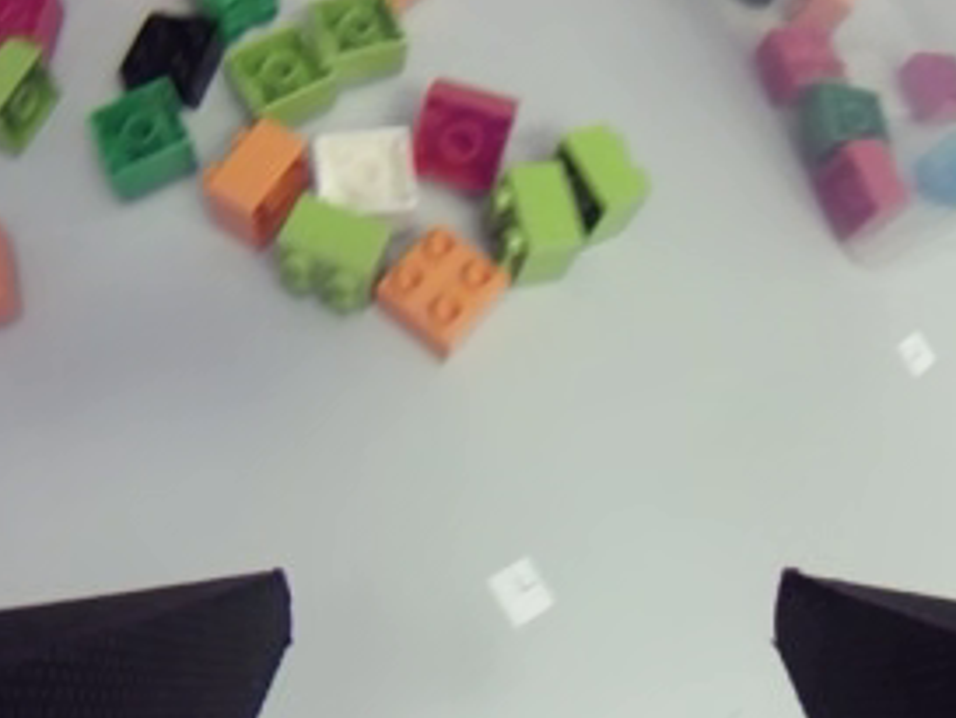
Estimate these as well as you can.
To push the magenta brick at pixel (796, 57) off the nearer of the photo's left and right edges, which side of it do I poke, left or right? Left
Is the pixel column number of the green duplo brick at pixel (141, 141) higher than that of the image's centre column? No
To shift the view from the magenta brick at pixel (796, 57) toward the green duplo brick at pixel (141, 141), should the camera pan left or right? Left
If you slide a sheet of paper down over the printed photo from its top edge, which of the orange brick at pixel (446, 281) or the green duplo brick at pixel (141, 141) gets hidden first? The green duplo brick
